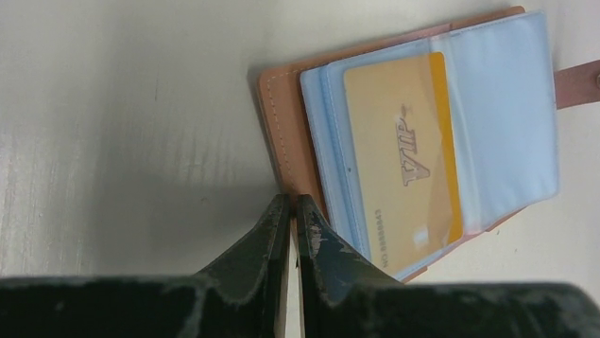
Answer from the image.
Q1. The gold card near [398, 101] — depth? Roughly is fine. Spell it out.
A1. Sixteen centimetres

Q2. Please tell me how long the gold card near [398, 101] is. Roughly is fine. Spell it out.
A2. Eight centimetres

